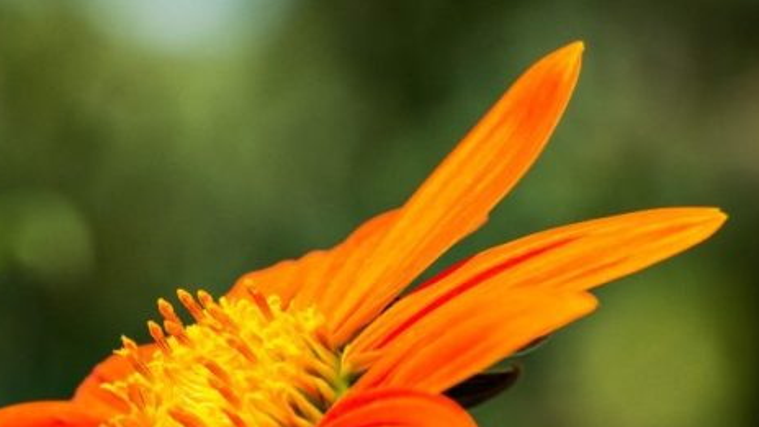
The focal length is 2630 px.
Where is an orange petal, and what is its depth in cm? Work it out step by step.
Position in the image: (516, 296)
Edge pixels: (352, 368), (712, 208)
Size in pixels = √((712 − 352)² + (368 − 208)²) = 394 px
Physical size ≈ 2.9 cm
Distance = focal length × physical size ÷ size in pixels = 2630 × 2.9 ÷ 394 = 19.4 cm
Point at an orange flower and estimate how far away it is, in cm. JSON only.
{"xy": [267, 418], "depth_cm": 22.0}
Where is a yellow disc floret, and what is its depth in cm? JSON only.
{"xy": [221, 398], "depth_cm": 22.4}
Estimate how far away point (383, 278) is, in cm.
21.9
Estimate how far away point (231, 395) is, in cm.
22.4
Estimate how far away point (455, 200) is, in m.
0.209
